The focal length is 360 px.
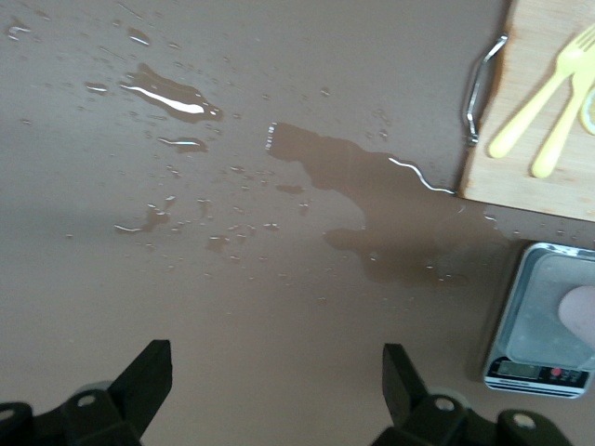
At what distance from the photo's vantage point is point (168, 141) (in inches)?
15.35

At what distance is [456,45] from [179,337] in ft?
1.52

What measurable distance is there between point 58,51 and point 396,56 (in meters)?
0.35

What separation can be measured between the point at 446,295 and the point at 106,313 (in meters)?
0.42

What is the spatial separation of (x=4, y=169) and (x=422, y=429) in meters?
0.47

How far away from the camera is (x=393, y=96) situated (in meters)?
0.39

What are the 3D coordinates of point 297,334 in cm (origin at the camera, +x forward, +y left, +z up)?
(45.5, 0.4, -13.7)

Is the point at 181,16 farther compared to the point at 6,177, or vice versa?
the point at 6,177

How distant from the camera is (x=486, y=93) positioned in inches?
15.48

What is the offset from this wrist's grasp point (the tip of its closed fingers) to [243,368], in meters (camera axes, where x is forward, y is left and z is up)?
(0.298, 0.063, -0.120)

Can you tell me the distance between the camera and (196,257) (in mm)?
423

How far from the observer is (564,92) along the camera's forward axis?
0.38m

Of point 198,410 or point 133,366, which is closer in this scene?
point 133,366

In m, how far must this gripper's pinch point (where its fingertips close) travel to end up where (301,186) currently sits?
0.27

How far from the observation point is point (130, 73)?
37.2 centimetres

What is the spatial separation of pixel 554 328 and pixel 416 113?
0.31 meters

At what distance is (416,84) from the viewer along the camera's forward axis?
390 mm

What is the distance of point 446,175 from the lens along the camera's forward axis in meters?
0.42

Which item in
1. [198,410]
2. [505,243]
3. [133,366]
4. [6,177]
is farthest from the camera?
[198,410]

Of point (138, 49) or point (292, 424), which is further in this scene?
point (292, 424)

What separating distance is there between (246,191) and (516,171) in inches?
11.98

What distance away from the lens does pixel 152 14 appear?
360 mm

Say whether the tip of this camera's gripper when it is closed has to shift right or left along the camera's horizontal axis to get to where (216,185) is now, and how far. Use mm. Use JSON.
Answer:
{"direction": "left", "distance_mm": 84}

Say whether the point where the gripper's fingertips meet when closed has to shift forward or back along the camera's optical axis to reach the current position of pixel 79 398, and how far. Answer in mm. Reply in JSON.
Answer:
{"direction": "back", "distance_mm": 61}

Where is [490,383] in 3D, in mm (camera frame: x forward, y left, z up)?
(465, -247, -204)

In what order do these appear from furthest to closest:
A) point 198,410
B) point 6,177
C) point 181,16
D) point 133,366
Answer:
point 198,410
point 6,177
point 181,16
point 133,366

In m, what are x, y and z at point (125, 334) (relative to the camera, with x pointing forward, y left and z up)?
(0.441, 0.215, -0.132)
